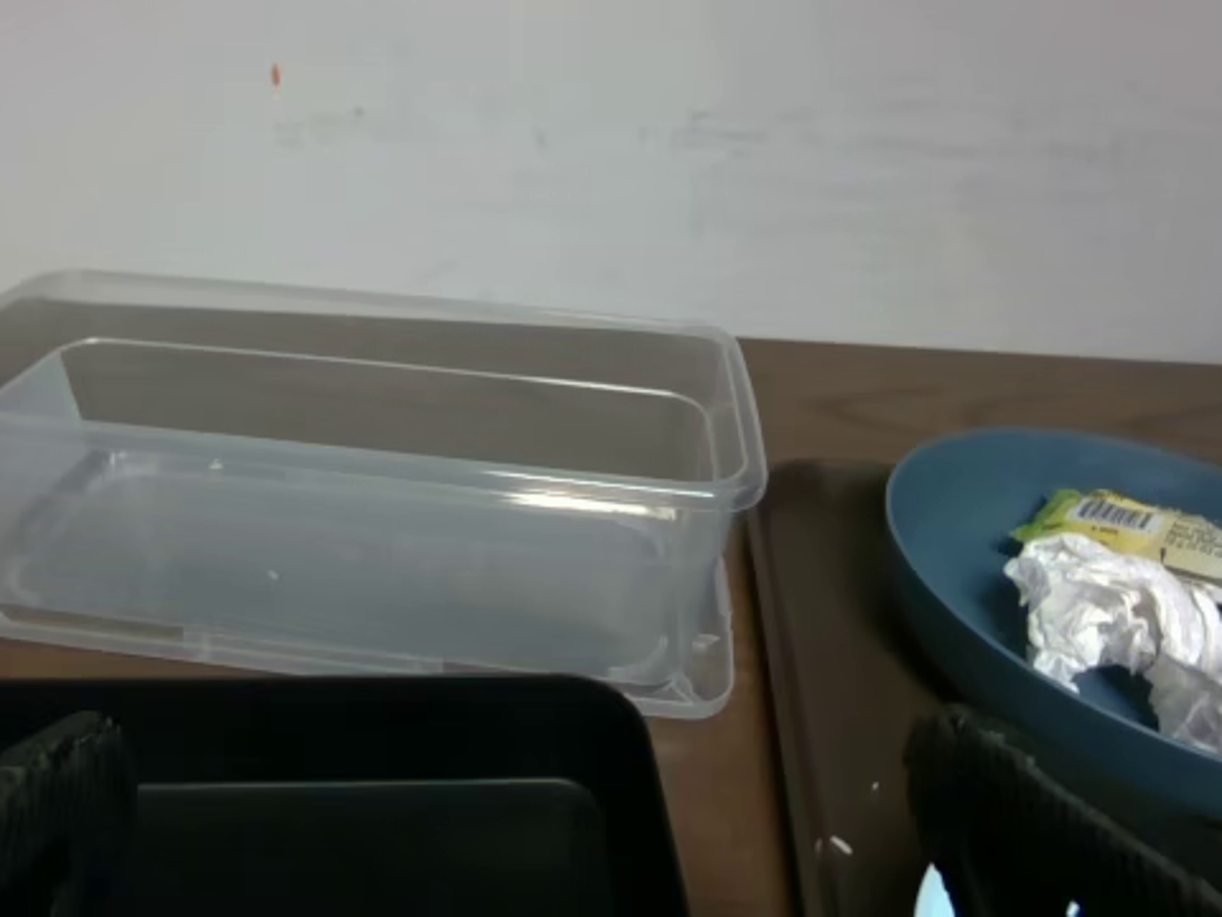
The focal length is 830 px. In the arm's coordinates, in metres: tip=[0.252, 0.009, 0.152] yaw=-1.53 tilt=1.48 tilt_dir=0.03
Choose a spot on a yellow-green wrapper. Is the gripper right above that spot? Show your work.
Yellow-green wrapper: at (1154, 533)
Going straight down, the gripper lands: below the picture
Gap right in the picture ≈ 0.267 m
Gap up in the picture ≈ 0.204 m
Picture right, in the arm's axes = (cos(yaw), sin(yaw)) = (cos(-1.53), sin(-1.53)) = (0.041, -0.999)
Picture up, in the arm's axes = (-sin(yaw), cos(yaw)) = (0.999, 0.041)
Move = gap right × picture right + gap up × picture up = 0.267 × (0.041, -0.999) + 0.204 × (0.999, 0.041) = (0.215, -0.258) m
New position = tip + move = (0.252, 0.009) + (0.215, -0.258) = (0.467, -0.249) m
Distance to move = √(0.215² + (-0.258)²) = 0.336 m
Lined up (within 0.02 m)? 0.336 ≥ 0.02, so no
